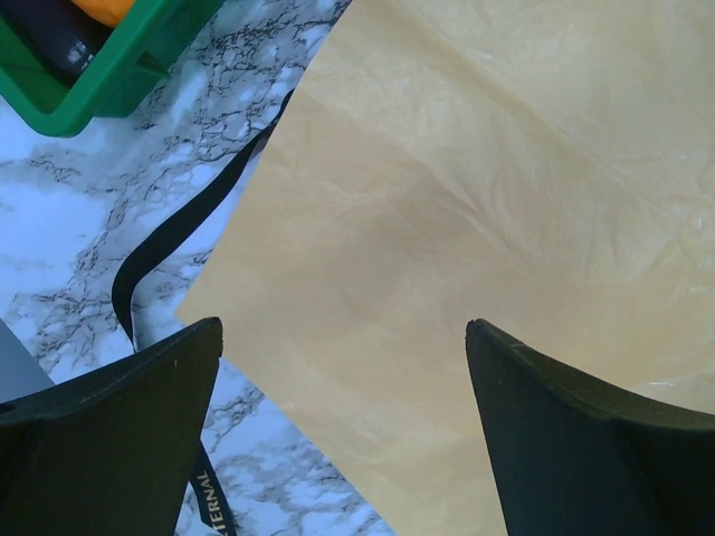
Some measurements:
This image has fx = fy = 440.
Distance of pixel (515, 361) relative to pixel (630, 363)? Measure in inches. Roughly is fine.
8 inches
I'd like to know which is nearer the camera: pixel (515, 361) or pixel (630, 363).
Pixel (515, 361)
At what distance from the camera does pixel (246, 150) appear? Measure in inches. Roughly is fine.
11 inches
